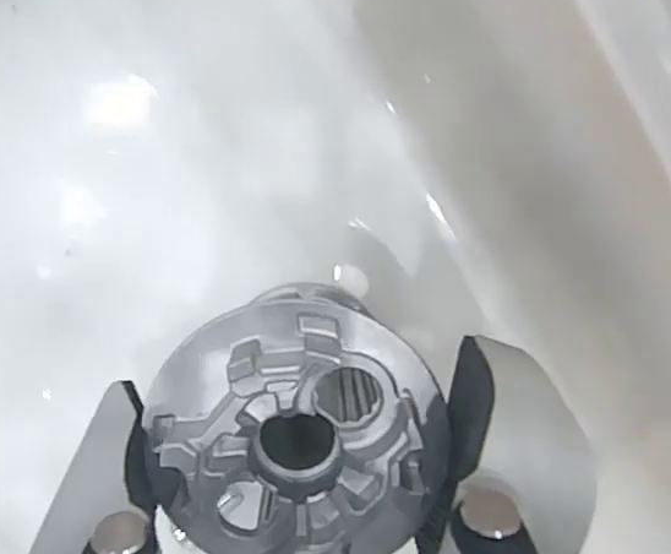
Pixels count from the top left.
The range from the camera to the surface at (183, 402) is 4.1 inches.
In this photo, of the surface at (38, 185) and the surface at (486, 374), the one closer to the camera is the surface at (486, 374).
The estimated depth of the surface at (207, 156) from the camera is 6.1 inches.
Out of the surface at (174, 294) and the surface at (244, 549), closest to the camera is the surface at (244, 549).
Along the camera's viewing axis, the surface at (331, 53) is 5.8 inches out.
